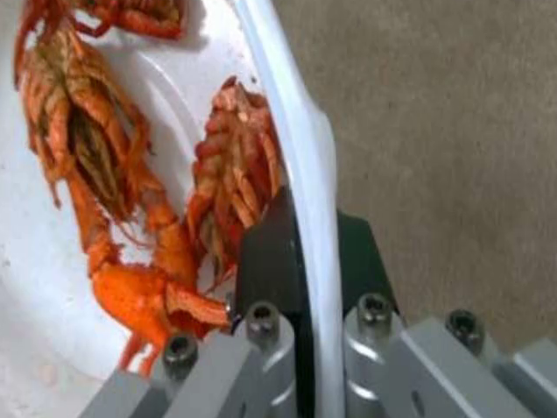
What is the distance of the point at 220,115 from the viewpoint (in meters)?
0.170

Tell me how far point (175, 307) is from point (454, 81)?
0.609 m

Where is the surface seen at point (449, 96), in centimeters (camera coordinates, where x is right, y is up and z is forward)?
(26.3, 13.0, 66.6)

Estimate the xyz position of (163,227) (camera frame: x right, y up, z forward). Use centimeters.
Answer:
(-4.8, -0.6, 17.6)

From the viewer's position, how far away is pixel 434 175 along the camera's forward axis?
27.38 inches

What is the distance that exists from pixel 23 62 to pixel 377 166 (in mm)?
613

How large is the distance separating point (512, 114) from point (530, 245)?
15.1cm

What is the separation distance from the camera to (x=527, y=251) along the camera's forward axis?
2.180ft

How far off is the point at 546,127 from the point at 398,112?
8.10 inches

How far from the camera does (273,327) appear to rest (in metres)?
0.092

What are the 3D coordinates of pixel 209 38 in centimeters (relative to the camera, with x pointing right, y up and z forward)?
(-2.8, 5.2, 17.3)

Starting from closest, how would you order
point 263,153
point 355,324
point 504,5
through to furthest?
1. point 355,324
2. point 263,153
3. point 504,5

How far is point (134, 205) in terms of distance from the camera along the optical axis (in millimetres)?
179

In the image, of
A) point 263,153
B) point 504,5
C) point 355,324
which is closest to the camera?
point 355,324

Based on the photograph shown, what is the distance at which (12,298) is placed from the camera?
20.7 centimetres

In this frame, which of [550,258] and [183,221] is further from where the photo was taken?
[550,258]

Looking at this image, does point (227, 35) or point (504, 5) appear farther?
point (504, 5)

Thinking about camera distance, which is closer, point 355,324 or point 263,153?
point 355,324

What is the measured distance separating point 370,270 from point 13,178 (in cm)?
17.8

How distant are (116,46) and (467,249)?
0.644 metres

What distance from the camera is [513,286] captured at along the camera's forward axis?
2.236ft

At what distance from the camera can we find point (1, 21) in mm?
187

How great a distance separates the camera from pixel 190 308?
16.0 cm
